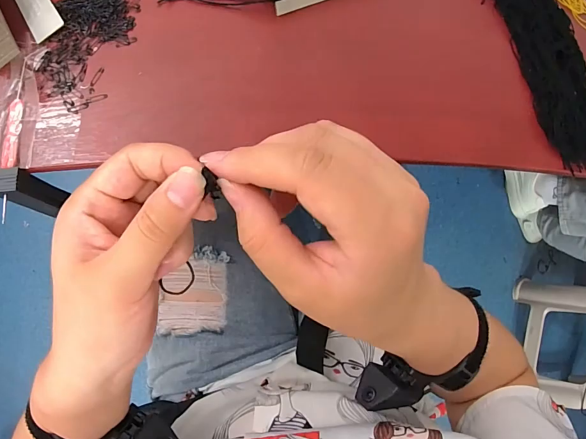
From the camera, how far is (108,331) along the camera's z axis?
14.7 centimetres

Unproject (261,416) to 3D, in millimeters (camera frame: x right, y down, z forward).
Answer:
(-20, 162, 294)

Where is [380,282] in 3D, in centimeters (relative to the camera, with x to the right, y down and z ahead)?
(3.3, 2.3, 14.3)

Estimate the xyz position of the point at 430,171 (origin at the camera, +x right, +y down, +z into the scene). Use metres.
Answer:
(0.440, -0.151, 1.195)

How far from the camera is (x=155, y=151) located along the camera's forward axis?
158 mm

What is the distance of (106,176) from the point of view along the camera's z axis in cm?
15.7

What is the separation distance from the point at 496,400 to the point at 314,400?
153 mm

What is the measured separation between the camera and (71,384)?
156 millimetres

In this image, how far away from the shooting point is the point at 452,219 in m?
1.187

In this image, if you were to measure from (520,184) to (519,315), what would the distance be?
1.551ft

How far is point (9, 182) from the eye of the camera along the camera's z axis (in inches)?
9.80

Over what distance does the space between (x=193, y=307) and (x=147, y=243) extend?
30.3cm

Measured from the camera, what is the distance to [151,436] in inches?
8.78

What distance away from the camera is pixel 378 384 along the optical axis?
0.259 metres

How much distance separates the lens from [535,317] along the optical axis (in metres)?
1.040

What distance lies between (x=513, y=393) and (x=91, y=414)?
299mm
